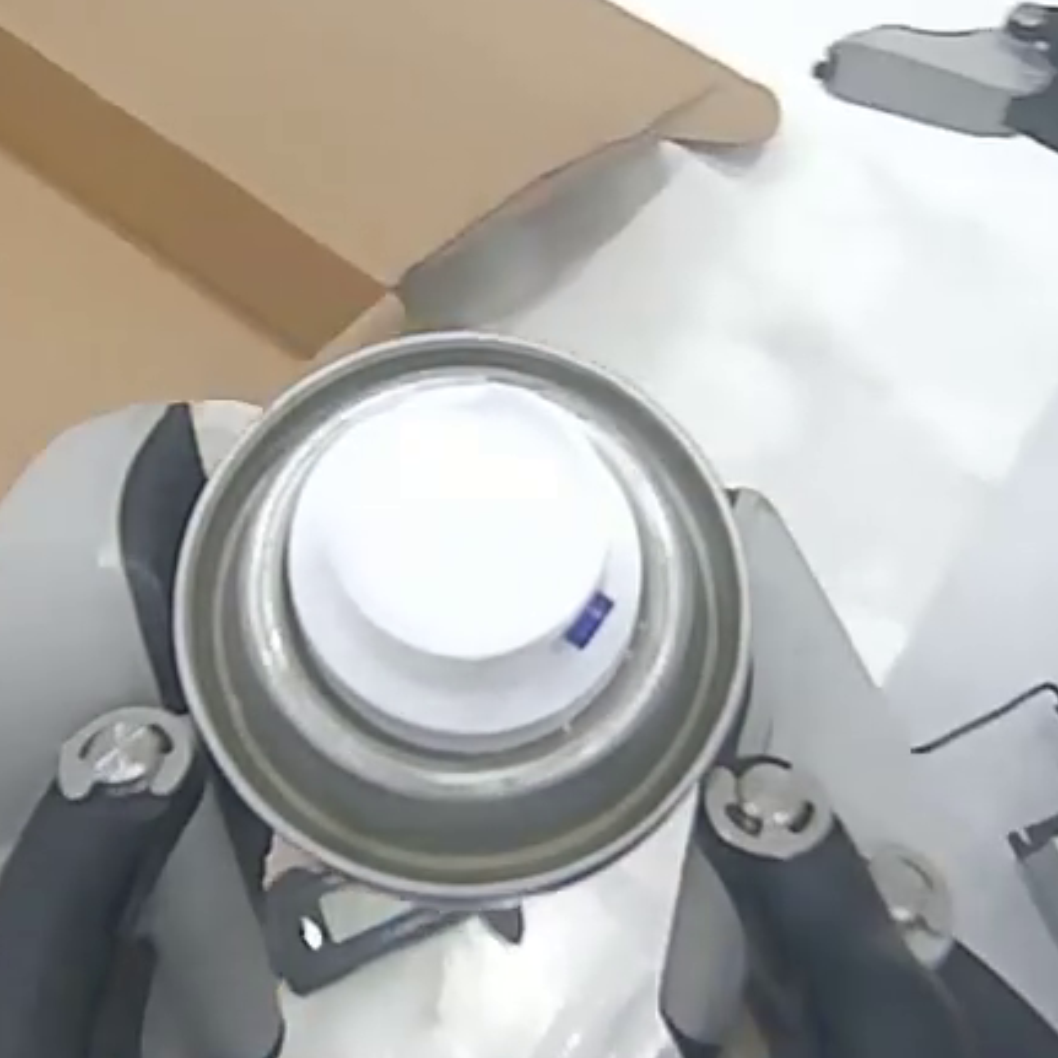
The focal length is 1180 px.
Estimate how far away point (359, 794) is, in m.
0.10
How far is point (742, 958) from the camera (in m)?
0.09
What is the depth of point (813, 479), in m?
0.46
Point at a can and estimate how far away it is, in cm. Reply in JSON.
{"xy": [462, 607], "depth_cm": 9.3}
